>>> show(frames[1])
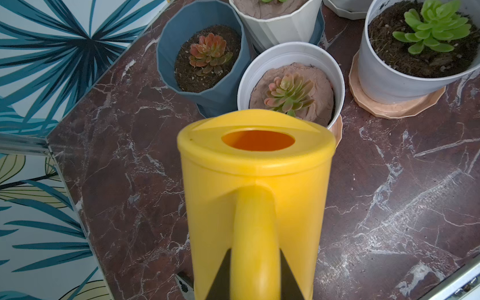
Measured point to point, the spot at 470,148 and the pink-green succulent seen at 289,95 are 287 millimeters apart.
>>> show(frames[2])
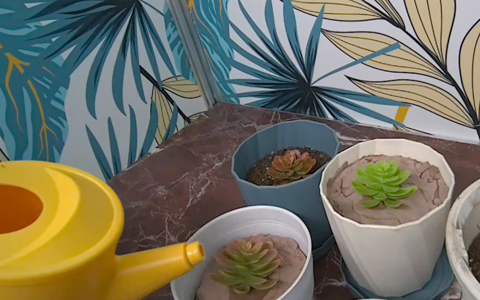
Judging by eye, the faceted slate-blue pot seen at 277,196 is 401 millimeters from the camera.
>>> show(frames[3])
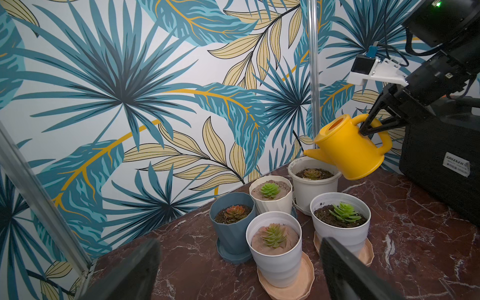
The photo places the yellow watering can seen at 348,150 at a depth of 374 millimeters.
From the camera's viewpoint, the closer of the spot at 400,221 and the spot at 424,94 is the spot at 424,94.
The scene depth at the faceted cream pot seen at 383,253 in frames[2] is 314 millimeters.
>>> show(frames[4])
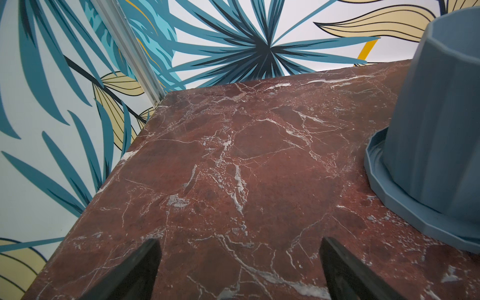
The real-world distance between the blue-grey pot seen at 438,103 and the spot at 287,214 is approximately 143 millimeters.
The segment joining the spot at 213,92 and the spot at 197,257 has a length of 319 millimeters.
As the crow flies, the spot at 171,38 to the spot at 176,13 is 49 millimeters.
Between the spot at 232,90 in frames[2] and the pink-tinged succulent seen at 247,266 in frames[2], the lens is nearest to the pink-tinged succulent seen at 247,266 in frames[2].
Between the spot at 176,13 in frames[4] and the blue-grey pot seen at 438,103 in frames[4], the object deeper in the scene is the spot at 176,13 in frames[4].
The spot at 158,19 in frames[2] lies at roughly 882 millimeters from the camera.
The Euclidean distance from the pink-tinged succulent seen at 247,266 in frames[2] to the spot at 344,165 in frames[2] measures 153 millimeters.
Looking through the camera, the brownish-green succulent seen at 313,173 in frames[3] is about 580 millimeters away.
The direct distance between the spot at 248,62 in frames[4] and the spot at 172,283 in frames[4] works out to 405 millimeters.
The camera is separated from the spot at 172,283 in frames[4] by 160 millimeters.
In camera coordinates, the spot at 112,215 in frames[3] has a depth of 613 millimeters.
